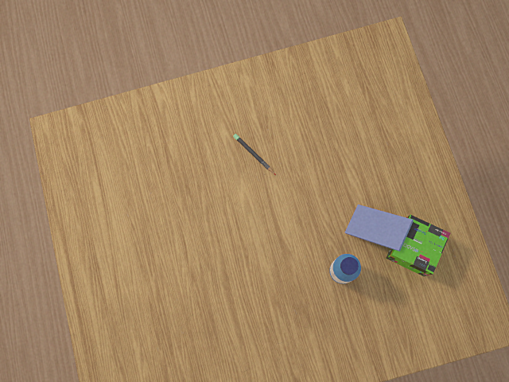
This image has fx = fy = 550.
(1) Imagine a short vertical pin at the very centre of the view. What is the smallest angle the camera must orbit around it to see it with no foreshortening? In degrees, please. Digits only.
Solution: 77
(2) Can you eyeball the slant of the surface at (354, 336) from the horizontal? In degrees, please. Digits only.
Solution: 0
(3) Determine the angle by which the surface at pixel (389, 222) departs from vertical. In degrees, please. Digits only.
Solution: 53
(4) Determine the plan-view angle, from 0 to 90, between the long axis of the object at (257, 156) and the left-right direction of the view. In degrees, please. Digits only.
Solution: 45
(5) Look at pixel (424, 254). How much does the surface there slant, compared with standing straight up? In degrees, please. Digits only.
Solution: 90
